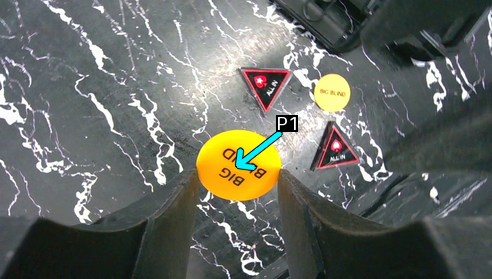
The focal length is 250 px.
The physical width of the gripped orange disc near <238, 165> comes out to 4.9 centimeters.
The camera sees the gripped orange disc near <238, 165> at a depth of 14.2 centimeters.
